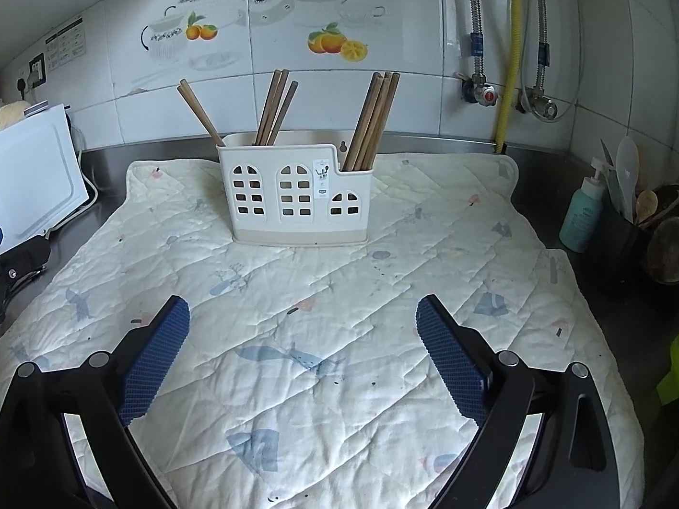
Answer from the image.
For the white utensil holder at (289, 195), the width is 19cm.
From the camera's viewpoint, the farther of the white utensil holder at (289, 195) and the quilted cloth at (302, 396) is the white utensil holder.
